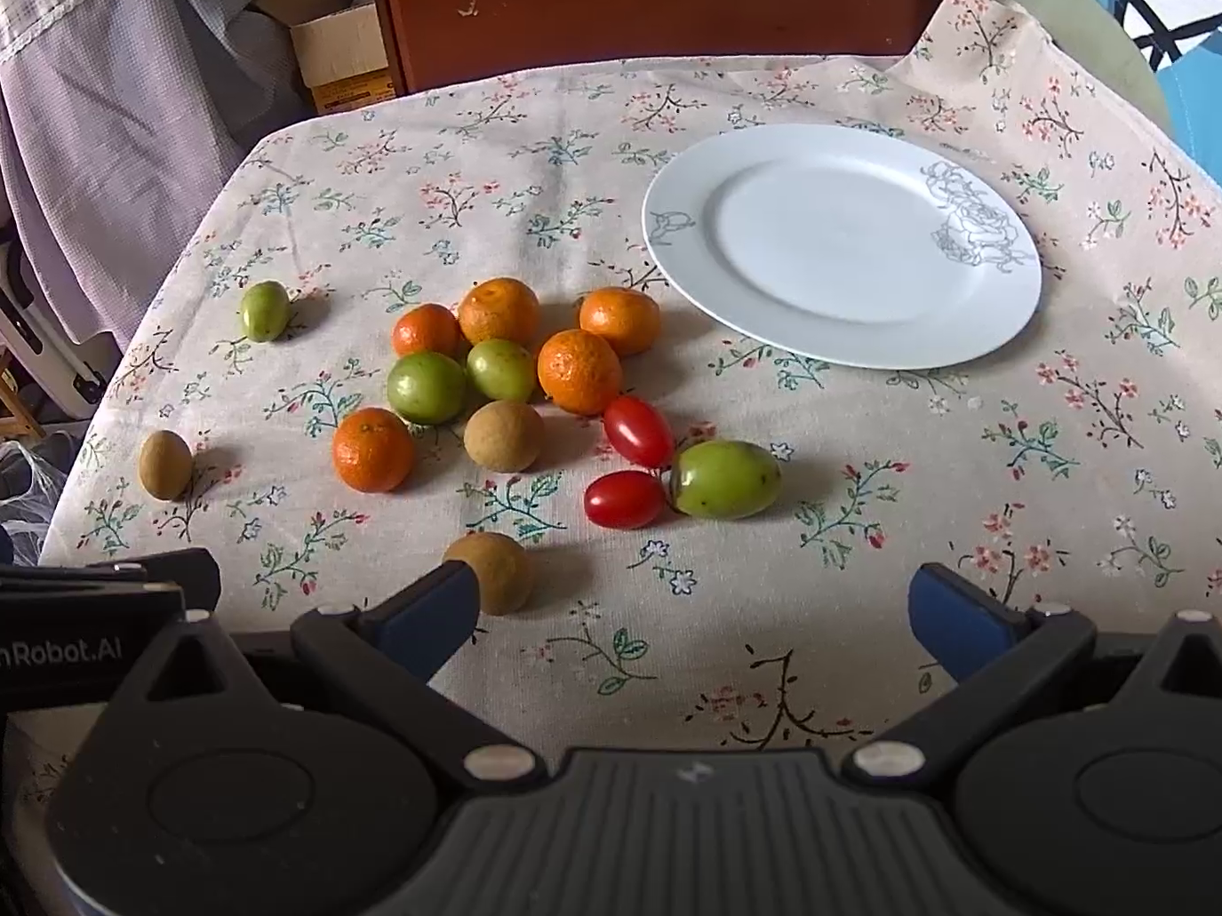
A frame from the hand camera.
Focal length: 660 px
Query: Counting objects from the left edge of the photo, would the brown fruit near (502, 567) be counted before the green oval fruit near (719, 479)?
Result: Yes
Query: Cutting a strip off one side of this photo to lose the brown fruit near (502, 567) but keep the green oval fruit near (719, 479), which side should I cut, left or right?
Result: Left
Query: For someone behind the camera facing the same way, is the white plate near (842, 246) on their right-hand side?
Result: Yes
